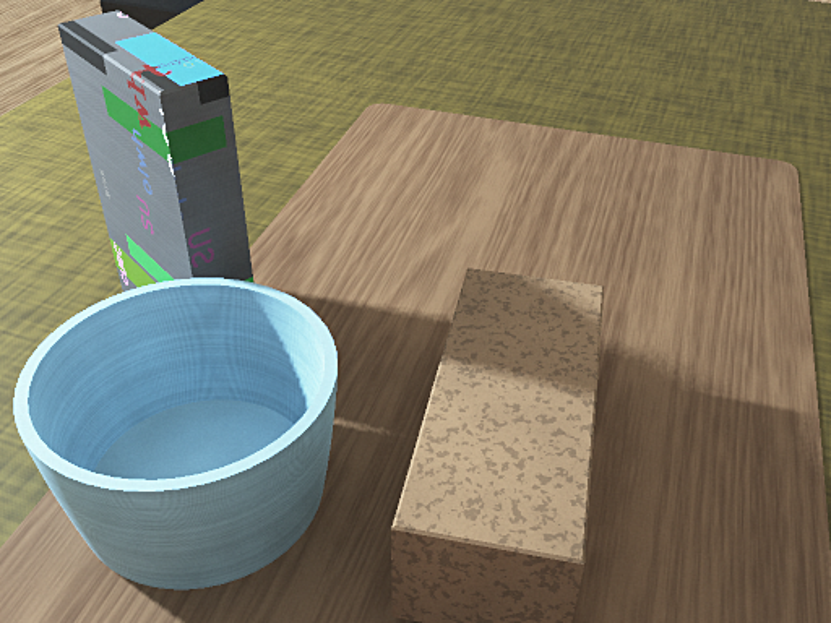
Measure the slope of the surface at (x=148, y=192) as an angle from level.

Approx. 90 deg.

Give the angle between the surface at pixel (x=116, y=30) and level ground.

Approx. 0 deg.

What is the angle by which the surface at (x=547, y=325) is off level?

Approx. 0 deg.

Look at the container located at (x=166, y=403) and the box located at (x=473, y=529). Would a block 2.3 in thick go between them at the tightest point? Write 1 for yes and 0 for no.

0

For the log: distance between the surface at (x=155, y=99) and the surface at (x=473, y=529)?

Approx. 6.1 in.

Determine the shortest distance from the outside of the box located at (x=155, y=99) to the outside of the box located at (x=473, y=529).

Approx. 2.9 in.

